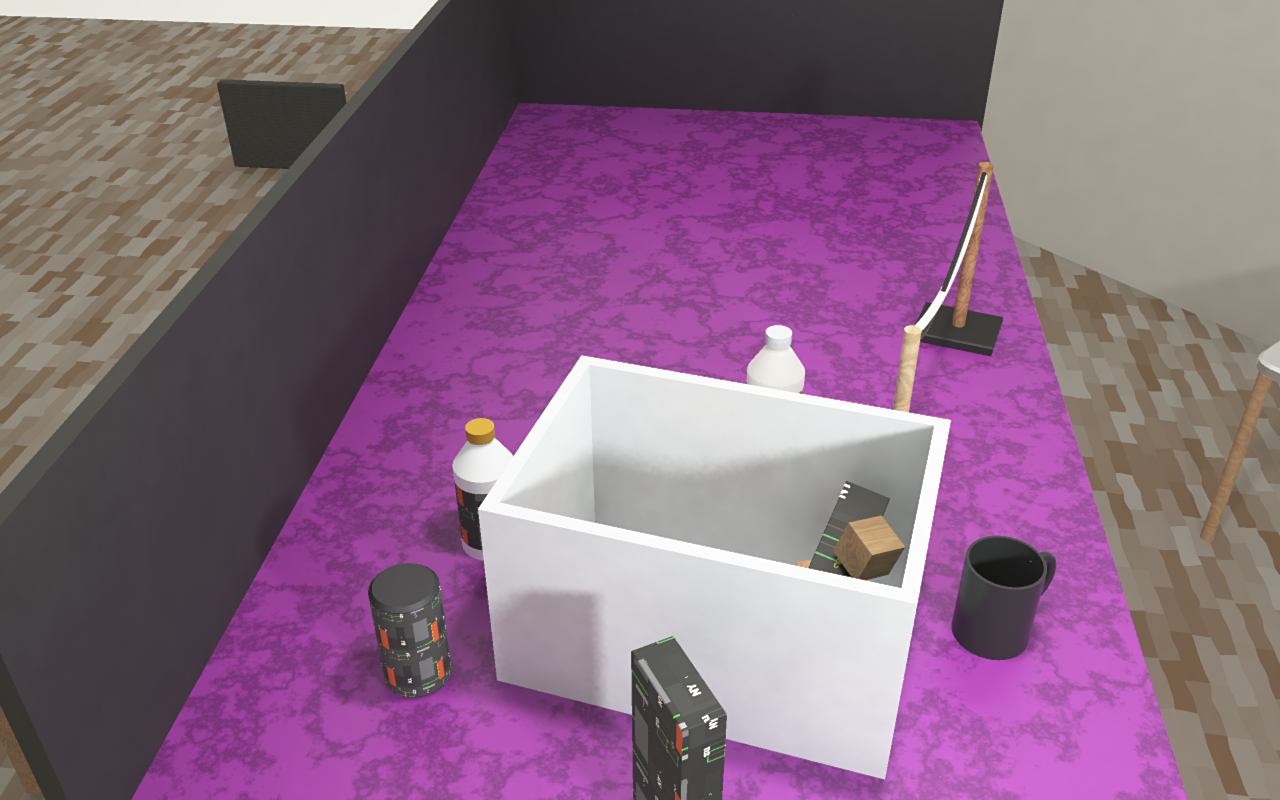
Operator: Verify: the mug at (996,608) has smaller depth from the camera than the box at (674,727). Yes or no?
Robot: No.
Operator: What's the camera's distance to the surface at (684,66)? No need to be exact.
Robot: 2.3 m.
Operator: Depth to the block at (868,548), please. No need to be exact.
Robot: 1.0 m.
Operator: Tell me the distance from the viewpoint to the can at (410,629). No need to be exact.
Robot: 1.1 m.
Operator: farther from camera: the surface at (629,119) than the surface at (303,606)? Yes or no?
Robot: Yes.
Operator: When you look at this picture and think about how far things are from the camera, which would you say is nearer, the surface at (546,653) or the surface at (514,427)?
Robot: The surface at (546,653).
